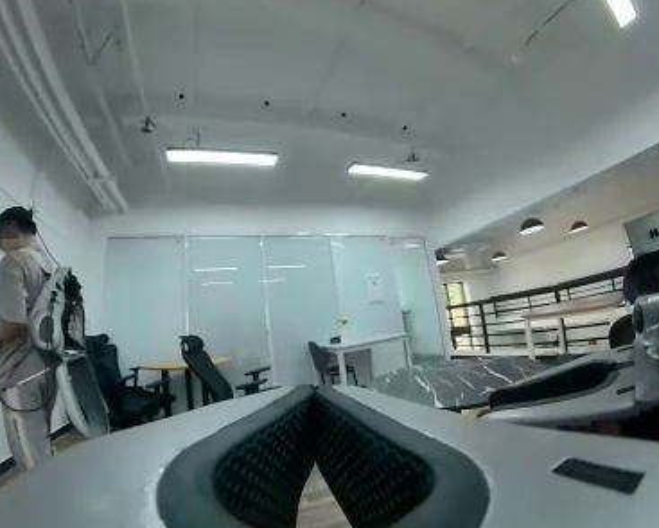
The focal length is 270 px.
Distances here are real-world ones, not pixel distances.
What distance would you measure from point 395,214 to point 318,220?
1570 millimetres

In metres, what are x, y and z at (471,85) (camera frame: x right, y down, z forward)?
(1.933, -2.357, 3.013)

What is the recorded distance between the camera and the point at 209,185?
11.926ft

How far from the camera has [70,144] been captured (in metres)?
1.622

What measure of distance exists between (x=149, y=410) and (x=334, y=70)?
12.734ft

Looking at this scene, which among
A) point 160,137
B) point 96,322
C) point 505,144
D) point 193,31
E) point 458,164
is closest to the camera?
point 193,31

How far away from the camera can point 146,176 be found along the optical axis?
3265 mm

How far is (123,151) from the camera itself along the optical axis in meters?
2.594

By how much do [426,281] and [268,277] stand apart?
2877 millimetres

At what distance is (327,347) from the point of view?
3.085 meters

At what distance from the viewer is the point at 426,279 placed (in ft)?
15.969

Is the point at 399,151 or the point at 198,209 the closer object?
the point at 198,209

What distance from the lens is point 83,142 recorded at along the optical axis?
1686 millimetres

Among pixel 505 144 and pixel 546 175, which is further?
pixel 505 144

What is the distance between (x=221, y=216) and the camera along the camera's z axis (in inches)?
142.44

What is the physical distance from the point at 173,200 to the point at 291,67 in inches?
92.65

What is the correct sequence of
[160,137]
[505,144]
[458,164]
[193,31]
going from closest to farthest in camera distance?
[193,31] → [160,137] → [505,144] → [458,164]

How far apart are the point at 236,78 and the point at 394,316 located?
406.2cm

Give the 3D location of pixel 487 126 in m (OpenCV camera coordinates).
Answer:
(2.532, -2.143, 3.710)

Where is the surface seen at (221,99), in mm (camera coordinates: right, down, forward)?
(-1274, -1985, 2785)

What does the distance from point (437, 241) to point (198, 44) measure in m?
4.786

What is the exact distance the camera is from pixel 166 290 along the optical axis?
10.137 feet
